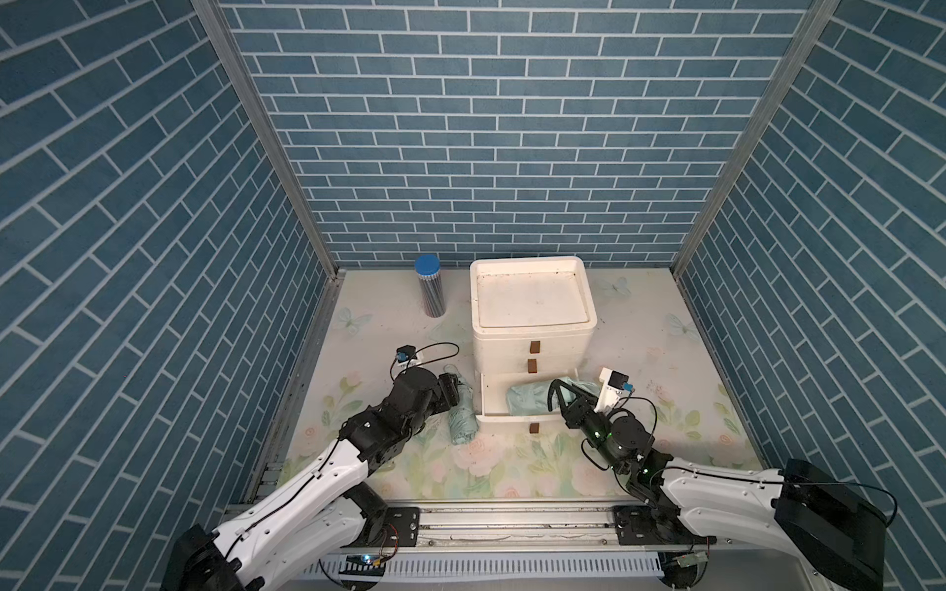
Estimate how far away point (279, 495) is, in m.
0.466
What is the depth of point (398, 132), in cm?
91.5
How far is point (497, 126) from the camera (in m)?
0.906
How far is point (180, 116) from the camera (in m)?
0.669
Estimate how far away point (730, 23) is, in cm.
74.4
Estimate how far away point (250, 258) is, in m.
0.852
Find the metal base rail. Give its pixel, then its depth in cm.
(445, 528), 76.7 cm
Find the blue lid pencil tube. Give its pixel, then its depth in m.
(427, 267), 0.961 m
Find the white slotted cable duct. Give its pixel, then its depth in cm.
(608, 565), 71.6 cm
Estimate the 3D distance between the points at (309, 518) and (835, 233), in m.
1.021
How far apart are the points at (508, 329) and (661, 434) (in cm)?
47.8
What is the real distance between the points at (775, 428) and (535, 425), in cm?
56.6
